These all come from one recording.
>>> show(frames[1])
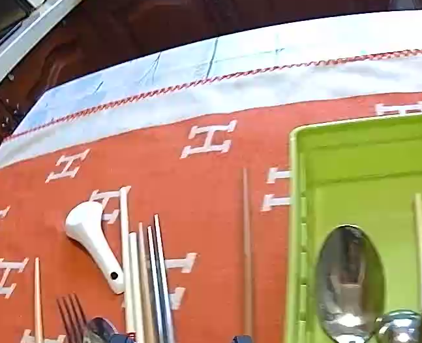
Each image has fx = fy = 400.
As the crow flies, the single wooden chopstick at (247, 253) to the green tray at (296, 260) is 7.1 cm.
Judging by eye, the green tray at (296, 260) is 19.2 cm from the camera.
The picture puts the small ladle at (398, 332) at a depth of 17.9 cm.
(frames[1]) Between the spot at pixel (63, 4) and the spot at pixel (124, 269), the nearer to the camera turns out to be the spot at pixel (124, 269).
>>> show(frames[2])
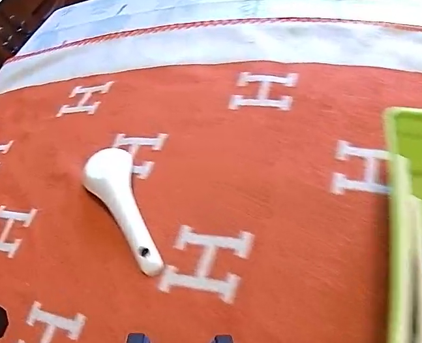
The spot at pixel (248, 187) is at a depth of 25.9 cm.
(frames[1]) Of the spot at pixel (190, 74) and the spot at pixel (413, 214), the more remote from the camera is the spot at pixel (190, 74).
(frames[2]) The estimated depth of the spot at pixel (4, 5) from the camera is 56.4 cm.
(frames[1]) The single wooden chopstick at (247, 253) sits 25.9 cm from the camera.
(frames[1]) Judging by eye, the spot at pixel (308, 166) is 27.0 cm from the camera.
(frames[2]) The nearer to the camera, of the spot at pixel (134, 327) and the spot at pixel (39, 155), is the spot at pixel (134, 327).
